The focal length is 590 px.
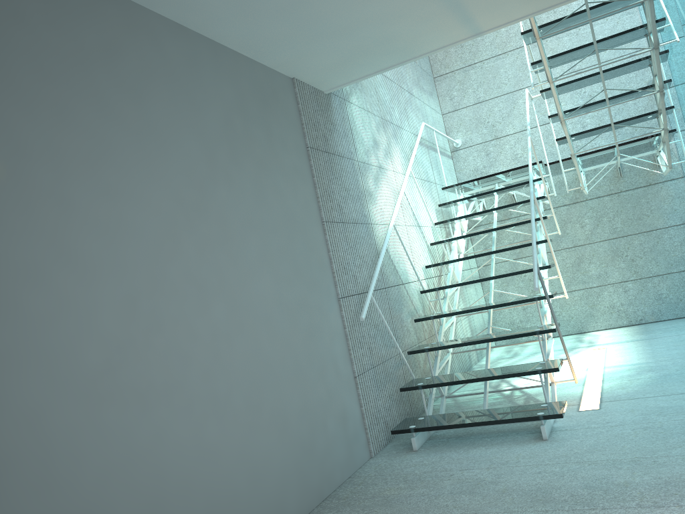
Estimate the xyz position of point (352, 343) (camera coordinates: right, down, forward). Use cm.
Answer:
(5, 55, 305)

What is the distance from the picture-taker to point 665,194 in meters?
5.29

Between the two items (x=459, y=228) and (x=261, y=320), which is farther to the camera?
(x=459, y=228)

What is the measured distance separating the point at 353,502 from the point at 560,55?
10.2 feet

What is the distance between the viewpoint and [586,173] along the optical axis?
18.3 feet

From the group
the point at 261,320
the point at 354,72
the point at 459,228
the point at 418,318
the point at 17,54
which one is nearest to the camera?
the point at 17,54

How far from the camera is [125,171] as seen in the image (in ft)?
6.21

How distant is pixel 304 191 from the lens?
2981mm

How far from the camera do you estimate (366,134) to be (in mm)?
3955

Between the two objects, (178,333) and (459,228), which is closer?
(178,333)

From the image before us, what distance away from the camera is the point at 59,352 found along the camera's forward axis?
1533mm

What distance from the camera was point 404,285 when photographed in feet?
12.9

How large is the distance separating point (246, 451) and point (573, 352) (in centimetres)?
338

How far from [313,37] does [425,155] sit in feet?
8.66

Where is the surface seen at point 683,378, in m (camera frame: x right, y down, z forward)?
(1.85, 0.77, 3.22)

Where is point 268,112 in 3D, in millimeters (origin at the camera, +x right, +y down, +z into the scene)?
(-354, -595, 2839)

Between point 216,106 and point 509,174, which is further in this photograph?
point 509,174

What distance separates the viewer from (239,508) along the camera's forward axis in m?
2.01

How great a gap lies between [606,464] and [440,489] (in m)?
0.63

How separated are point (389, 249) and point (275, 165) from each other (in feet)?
4.29

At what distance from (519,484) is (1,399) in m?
1.76

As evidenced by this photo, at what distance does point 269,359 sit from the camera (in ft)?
7.79

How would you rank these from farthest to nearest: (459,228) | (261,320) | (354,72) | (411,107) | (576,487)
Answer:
(411,107) > (459,228) > (354,72) > (261,320) > (576,487)
